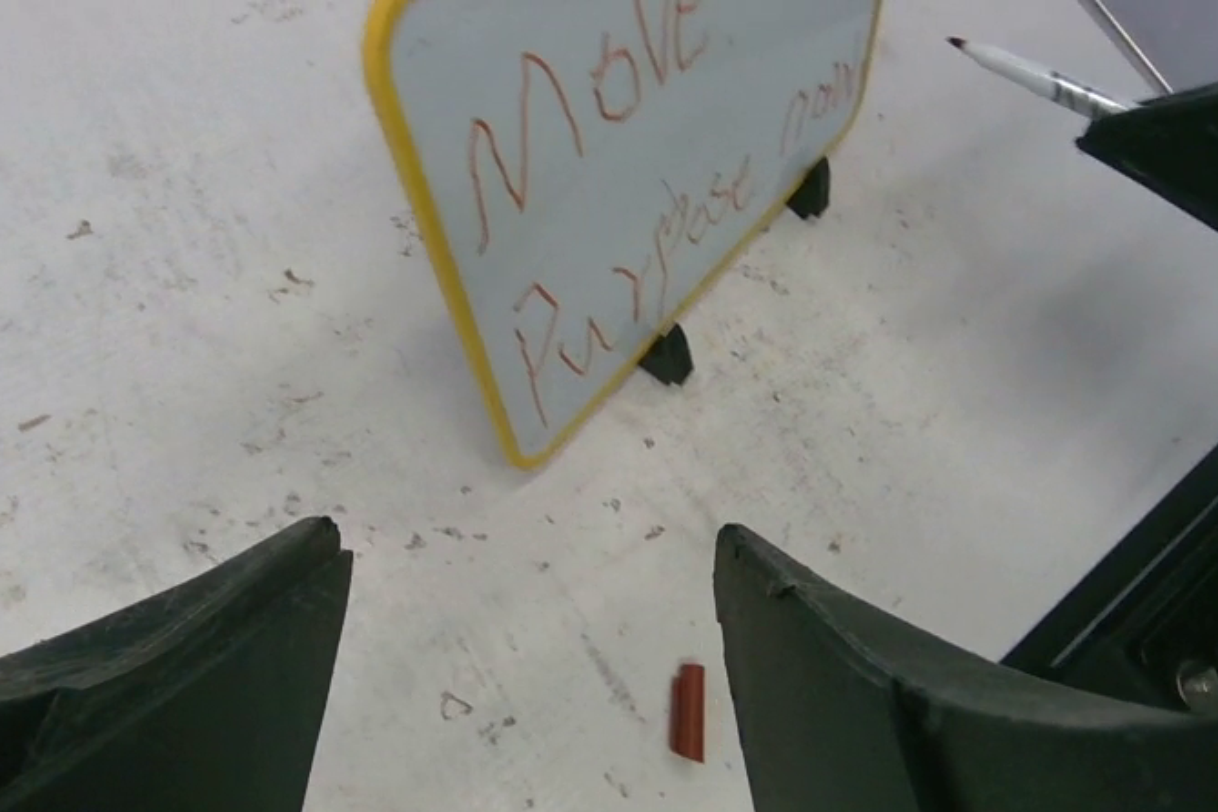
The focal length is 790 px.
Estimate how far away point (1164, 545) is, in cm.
44.5
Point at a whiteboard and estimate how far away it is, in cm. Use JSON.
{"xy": [612, 128], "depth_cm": 27.5}
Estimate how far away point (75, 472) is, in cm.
32.8
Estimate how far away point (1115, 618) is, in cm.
42.5
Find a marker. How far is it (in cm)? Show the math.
Location: (1020, 71)
Edge pixels: (954, 47), (1117, 112)
Span in pixels = √((1117 − 954)² + (112 − 47)²) = 175 px
Real span ≈ 6.3 cm
Depth = focal length × real span ÷ span in pixels = 790 × 6.3 ÷ 175 = 28.4 cm
